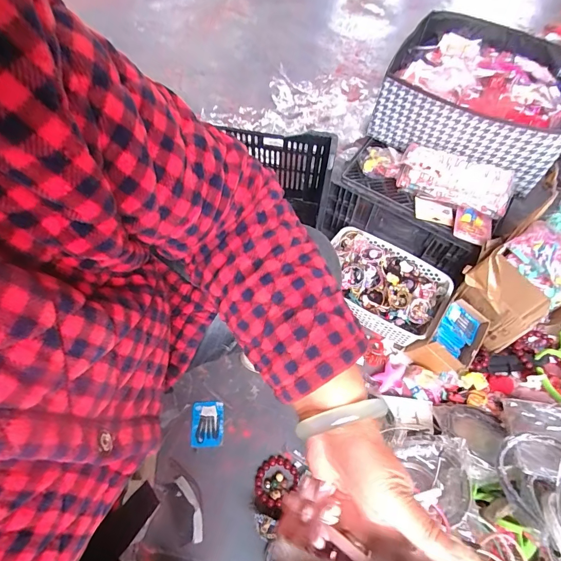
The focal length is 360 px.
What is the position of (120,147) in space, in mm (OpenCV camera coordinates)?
(-90, -75, 204)

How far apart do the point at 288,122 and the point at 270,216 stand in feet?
3.34

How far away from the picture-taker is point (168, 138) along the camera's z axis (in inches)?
9.16

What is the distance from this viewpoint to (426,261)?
2.878 ft

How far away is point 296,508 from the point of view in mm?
289

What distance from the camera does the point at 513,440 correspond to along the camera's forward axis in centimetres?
64.3

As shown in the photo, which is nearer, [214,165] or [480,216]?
[214,165]

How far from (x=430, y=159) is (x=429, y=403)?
21.00 inches

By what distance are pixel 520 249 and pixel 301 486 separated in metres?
0.59

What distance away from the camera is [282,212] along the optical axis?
0.32 meters

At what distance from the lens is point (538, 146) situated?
2.326 ft

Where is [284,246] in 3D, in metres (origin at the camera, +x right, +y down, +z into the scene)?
(0.004, -0.028, 0.301)

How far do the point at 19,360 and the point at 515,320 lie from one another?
2.560 ft

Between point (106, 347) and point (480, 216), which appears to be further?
point (480, 216)

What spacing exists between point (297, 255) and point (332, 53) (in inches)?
62.47

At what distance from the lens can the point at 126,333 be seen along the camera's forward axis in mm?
239

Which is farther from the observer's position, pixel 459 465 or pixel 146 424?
pixel 459 465

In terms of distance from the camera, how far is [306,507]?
285 millimetres

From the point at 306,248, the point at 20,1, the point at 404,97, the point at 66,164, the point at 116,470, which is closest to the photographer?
the point at 20,1

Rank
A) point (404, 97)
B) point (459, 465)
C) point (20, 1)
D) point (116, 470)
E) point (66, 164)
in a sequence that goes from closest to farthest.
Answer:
point (20, 1) < point (66, 164) < point (116, 470) < point (459, 465) < point (404, 97)

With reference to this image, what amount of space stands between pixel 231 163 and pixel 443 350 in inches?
24.27

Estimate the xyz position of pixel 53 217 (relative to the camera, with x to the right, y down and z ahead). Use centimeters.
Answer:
(-11.1, -3.1, 17.8)

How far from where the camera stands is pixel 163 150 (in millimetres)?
232
